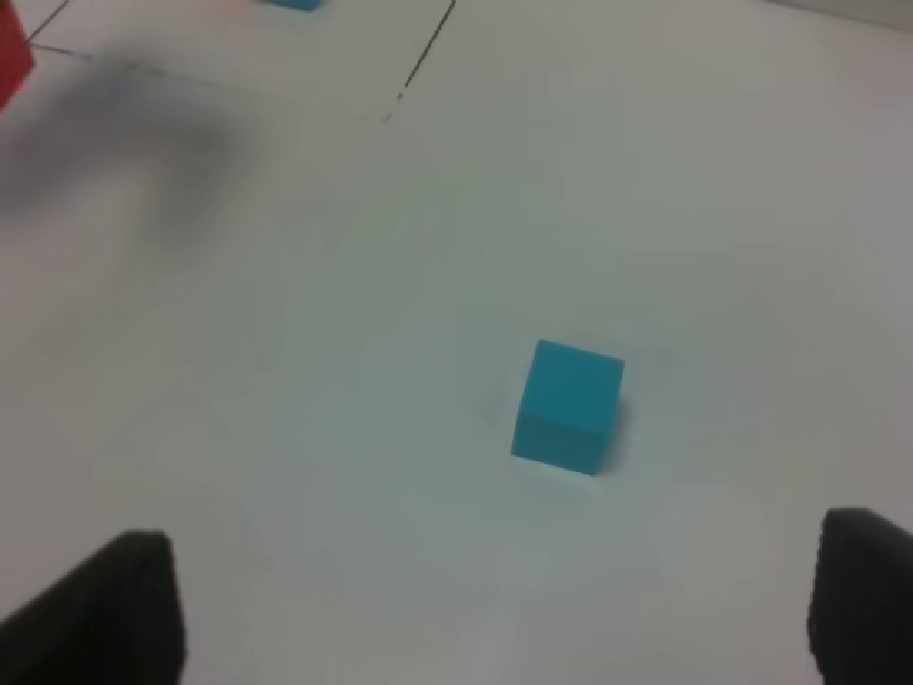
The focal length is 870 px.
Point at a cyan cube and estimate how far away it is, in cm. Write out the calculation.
Location: (569, 407)
Edges: (555, 466), (584, 349)
Size in the image = sqrt((584 - 555)**2 + (466 - 349)**2) = 121 px
Real size ~ 5.5 cm
Distance = focal length * real size / size in the image = 870 * 5.5 / 121 = 39.5 cm
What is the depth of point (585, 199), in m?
0.51
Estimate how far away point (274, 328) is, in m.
0.44
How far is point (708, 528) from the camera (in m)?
0.39
